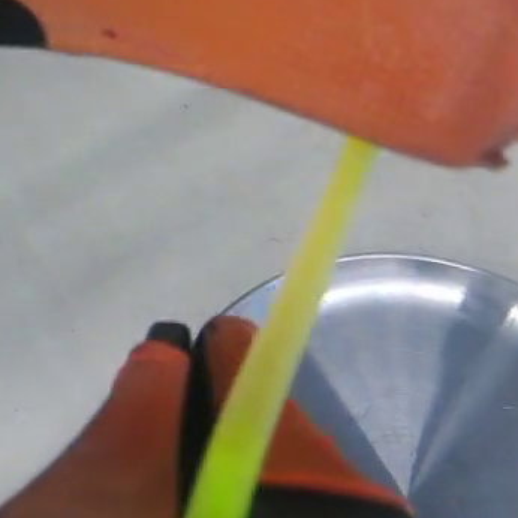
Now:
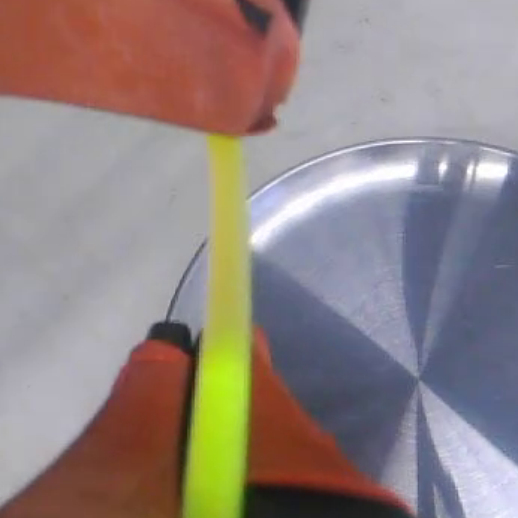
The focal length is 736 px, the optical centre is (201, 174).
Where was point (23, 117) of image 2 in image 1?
[72, 144]
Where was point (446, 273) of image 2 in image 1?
[458, 403]
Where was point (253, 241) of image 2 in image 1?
hidden
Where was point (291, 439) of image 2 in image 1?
on the gripper
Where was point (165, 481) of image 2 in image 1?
on the gripper
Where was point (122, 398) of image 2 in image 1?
on the gripper
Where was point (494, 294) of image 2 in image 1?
[502, 436]
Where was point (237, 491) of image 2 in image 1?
on the gripper
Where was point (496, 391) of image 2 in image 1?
out of view
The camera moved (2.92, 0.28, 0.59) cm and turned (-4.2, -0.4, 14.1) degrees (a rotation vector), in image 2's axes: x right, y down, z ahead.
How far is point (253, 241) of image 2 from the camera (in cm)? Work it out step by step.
In image 1: hidden, so can't triangulate
Depth by eye ≈ 41.1 cm
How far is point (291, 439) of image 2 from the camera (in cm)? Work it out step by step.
In image 1: it moves with the camera, so can't triangulate
Depth by eye ≈ 8.0 cm
